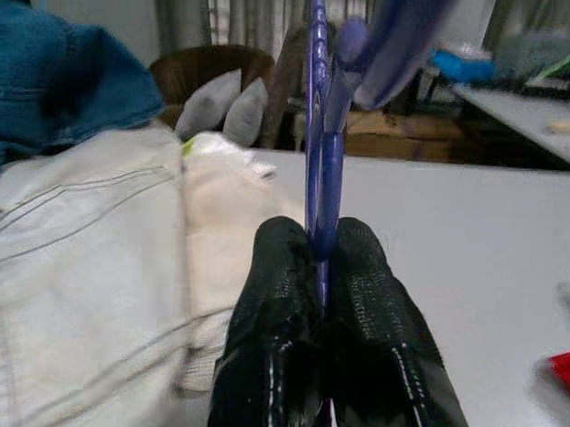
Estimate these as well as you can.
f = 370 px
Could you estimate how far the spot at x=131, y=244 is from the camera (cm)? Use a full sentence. The distance between the lens and the spot at x=131, y=244 is 22.9 cm.
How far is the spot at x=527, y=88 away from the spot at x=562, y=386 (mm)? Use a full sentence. Taking depth into account, the spot at x=527, y=88 and the spot at x=562, y=386 are 1107 mm apart.
